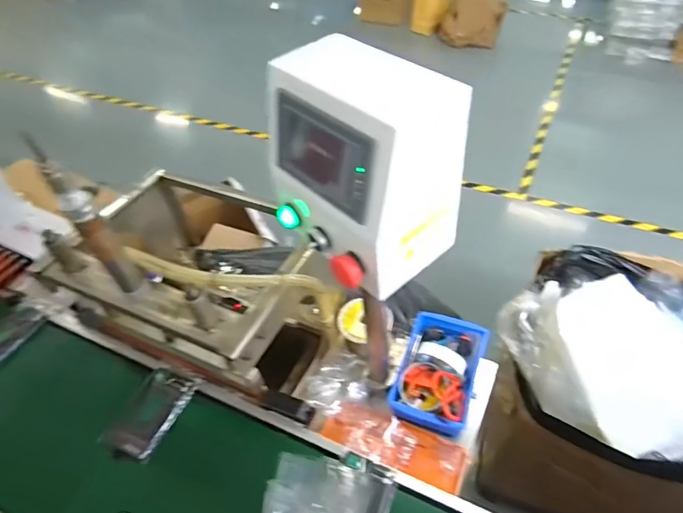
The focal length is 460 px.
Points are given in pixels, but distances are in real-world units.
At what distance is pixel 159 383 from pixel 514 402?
2.378 ft

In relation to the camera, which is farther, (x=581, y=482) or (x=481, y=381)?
(x=581, y=482)

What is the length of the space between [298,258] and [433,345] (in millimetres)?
306

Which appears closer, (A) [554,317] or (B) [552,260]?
(A) [554,317]

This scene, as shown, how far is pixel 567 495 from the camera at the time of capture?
3.435ft

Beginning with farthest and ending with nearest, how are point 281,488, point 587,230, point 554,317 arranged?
point 587,230
point 554,317
point 281,488

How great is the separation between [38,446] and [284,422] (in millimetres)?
538

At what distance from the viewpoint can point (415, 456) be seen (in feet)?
2.449

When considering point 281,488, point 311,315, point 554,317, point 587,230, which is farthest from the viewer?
point 587,230

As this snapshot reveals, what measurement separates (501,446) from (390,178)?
0.995 meters

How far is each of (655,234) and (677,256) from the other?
0.418ft

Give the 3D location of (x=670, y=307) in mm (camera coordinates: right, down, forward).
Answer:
(782, 120, 1025)

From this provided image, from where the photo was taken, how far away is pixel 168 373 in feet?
2.656

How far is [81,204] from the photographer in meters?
0.562

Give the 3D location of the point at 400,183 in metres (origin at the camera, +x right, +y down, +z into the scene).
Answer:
(0.054, -0.064, 0.399)

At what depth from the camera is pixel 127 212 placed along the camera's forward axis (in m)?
0.880

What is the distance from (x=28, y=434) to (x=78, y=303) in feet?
0.992

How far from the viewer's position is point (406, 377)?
2.605 feet

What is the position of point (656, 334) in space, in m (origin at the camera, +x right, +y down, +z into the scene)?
(0.698, 0.172, 0.956)

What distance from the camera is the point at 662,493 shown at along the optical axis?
90.0 centimetres

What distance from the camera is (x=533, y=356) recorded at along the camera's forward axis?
38.31 inches

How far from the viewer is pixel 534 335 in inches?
38.76
